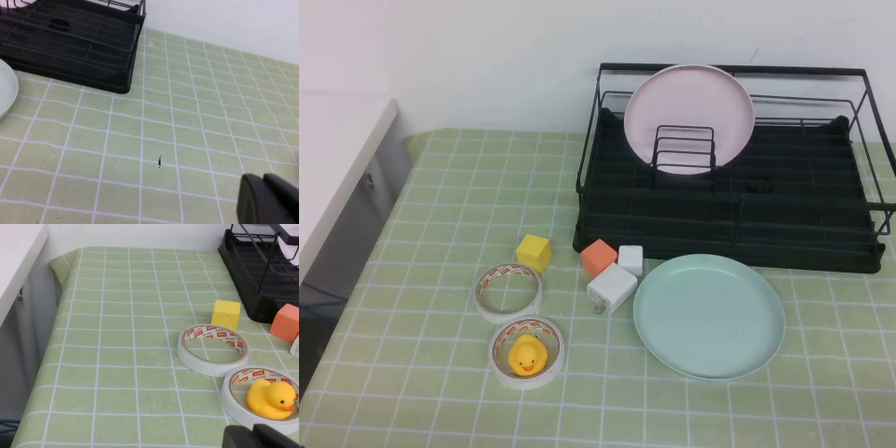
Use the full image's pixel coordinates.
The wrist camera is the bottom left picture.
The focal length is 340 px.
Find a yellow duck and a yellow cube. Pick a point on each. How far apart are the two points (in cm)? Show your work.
Yellow duck: at (271, 400), depth ≈ 36.2 cm
Yellow cube: at (226, 314), depth ≈ 47.5 cm
Gap across the image ≈ 10.9 cm
Depth gap = 47.5 − 36.2 = 11.3 cm
Total distance = √(gap across the image² + depth gap²) = √(10.9² + 11.3²) = 15.7 cm
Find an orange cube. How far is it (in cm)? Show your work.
Pixel: (287, 323)
Opposite edges: (280, 337), (295, 306)
Size in pixels = √((295 − 280)² + (337 − 306)²) = 34 px
Real size ≈ 4.8 cm
Distance from the camera = focal length × real size / size in pixels = 340 × 4.8 / 34 = 48.0 cm
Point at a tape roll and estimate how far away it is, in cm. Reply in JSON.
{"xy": [240, 404], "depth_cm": 36.9}
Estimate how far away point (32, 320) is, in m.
0.797
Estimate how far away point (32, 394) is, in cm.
40.6
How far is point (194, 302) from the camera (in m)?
0.570
